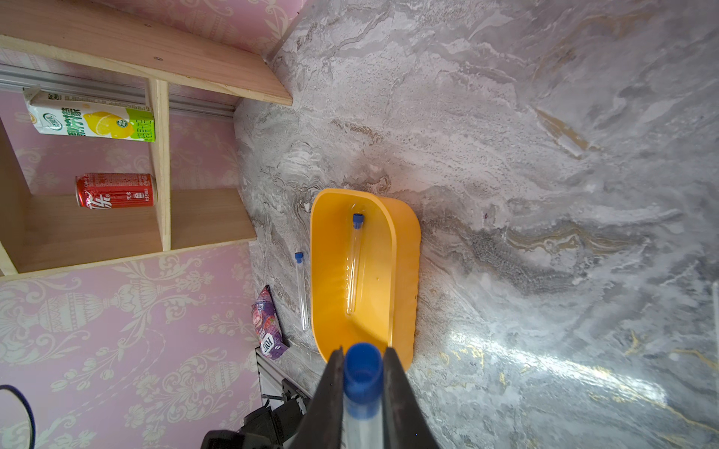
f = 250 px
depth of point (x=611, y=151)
Roughly 181 mm
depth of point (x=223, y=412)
Roughly 772 mm
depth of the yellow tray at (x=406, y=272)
Roughly 280 mm
